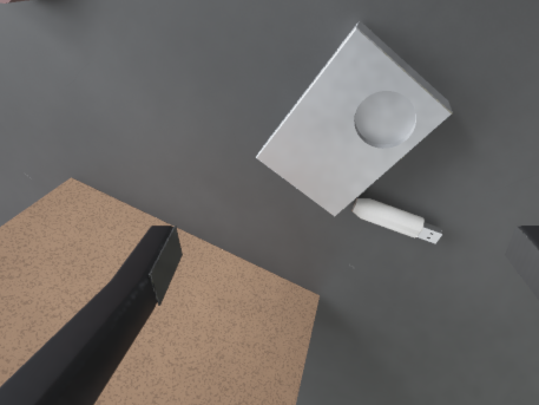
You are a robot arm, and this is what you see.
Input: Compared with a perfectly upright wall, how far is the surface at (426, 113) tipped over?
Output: 90 deg.
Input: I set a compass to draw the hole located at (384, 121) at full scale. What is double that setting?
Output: 3 centimeters.
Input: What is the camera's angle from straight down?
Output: 40 deg.
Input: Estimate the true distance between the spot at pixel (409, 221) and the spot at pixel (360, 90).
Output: 8 centimeters.
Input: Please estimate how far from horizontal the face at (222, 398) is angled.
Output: 90 deg.
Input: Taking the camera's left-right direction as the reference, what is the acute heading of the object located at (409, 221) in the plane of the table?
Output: 13 deg.
